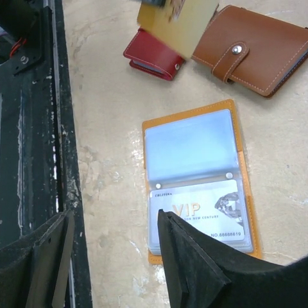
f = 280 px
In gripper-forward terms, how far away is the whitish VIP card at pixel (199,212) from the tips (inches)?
Around 2.9 inches forward.

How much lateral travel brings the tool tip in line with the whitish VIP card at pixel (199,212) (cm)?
7.8 centimetres right, roughly.

